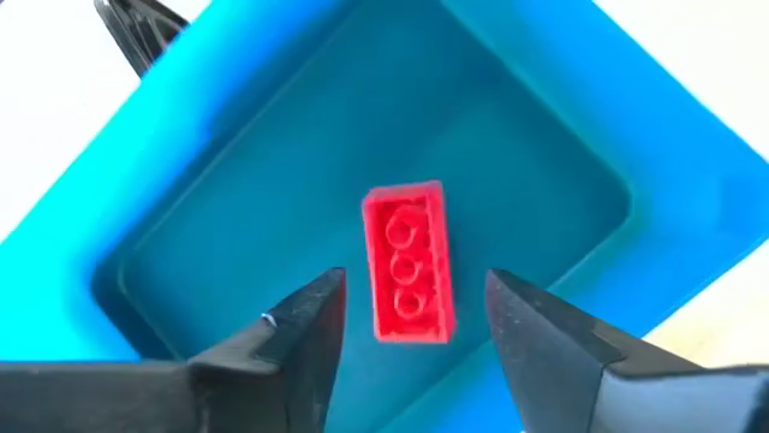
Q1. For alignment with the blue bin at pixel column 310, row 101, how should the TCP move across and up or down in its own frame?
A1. Aligning the claw with the blue bin at pixel column 310, row 101 in the gripper's own frame takes 51 mm to the left and 44 mm up.

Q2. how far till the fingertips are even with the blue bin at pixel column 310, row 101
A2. The axial distance from the jaws to the blue bin is 117 mm.

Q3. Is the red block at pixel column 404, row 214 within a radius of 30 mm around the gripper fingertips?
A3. No

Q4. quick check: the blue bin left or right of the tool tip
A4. To reach the blue bin, the hand has to go left.

